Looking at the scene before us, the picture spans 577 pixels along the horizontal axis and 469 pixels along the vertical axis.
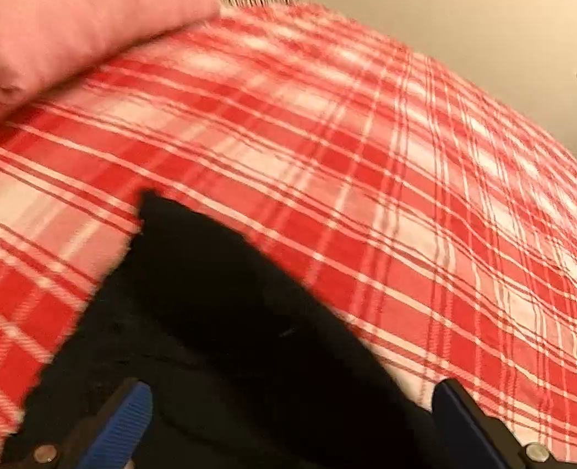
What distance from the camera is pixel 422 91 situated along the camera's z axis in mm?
688

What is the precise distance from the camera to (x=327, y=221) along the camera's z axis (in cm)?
30.0

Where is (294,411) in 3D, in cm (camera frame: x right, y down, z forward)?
(0.4, 10.0, 17.3)

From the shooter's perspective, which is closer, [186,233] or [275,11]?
[186,233]

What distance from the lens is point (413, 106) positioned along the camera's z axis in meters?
0.585

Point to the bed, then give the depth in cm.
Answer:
(410, 196), 37.3 cm

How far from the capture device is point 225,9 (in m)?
0.682

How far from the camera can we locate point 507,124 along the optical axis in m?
0.857

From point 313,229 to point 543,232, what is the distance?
1.483 ft

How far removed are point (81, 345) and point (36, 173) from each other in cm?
18.2

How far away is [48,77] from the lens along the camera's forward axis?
261 mm

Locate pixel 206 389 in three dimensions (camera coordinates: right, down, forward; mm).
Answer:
(-46, 85, 170)

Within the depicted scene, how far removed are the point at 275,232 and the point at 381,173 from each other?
0.581 feet

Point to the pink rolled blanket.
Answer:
[25,25]

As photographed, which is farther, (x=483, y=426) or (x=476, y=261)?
(x=476, y=261)

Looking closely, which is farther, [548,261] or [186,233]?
[548,261]

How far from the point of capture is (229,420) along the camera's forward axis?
0.530ft

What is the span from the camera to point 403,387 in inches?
8.41

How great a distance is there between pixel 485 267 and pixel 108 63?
0.576 metres
